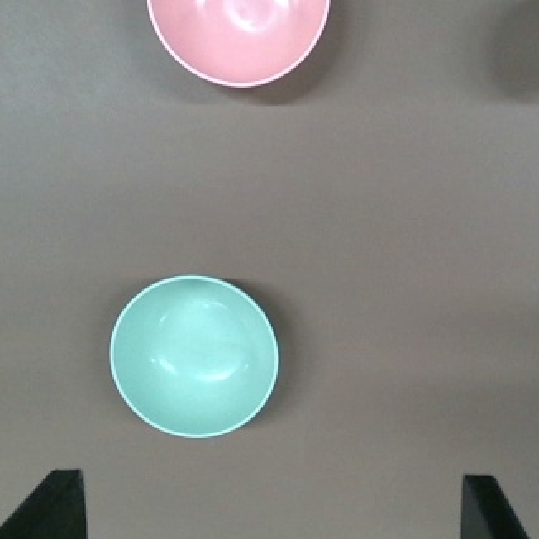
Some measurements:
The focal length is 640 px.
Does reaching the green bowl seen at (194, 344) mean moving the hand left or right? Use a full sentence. With the gripper as reference, the green bowl seen at (194, 344) sits to the left.
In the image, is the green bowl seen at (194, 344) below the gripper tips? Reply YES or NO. NO.
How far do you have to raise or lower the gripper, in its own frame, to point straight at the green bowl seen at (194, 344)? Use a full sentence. The gripper's vertical error to the green bowl seen at (194, 344), expressed in its own frame, is 2.5 in down.
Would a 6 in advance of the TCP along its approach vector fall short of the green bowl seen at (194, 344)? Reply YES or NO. YES
